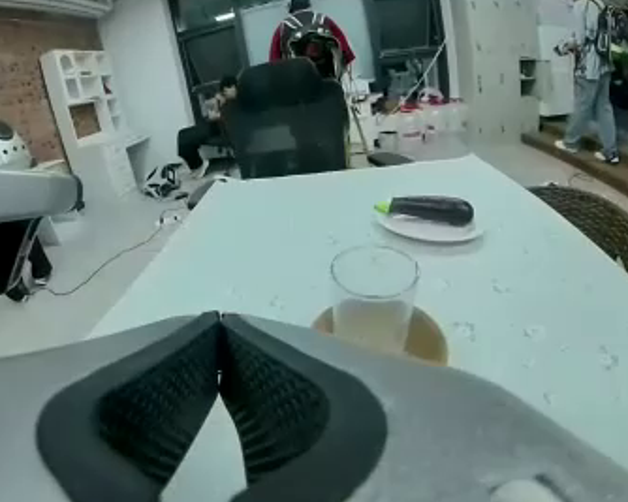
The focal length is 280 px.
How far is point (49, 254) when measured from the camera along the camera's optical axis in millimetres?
1725

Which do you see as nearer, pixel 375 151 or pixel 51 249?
pixel 51 249

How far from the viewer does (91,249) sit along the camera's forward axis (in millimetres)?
1812

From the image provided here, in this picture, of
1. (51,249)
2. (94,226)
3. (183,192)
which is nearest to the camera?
(51,249)

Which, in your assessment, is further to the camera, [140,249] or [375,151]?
[375,151]

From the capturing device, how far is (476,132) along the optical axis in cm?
301.6

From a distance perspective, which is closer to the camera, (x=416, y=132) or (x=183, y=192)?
(x=183, y=192)

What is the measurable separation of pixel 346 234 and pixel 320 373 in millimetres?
412

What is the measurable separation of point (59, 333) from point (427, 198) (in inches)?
66.97

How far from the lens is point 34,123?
1.742 m

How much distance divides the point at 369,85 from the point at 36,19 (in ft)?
13.276

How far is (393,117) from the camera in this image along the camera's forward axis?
2951mm

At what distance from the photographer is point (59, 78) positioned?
173.1cm

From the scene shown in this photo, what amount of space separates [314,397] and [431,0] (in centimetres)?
427.4

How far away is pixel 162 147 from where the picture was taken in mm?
3246

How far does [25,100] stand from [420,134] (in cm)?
428.7

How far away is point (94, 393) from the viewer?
0.207 ft

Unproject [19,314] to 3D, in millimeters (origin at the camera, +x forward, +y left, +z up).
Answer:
(1168, 1693, -530)

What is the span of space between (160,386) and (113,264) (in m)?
2.037

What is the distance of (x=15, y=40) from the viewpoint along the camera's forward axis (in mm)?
1240

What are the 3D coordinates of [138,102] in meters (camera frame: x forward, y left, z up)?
(2.884, 2.255, 1.916)

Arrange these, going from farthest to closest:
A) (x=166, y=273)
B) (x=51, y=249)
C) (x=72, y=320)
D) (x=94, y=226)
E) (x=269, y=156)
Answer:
(x=94, y=226)
(x=51, y=249)
(x=72, y=320)
(x=269, y=156)
(x=166, y=273)

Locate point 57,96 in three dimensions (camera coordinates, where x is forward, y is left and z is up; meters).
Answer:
(1.839, 2.610, 1.512)
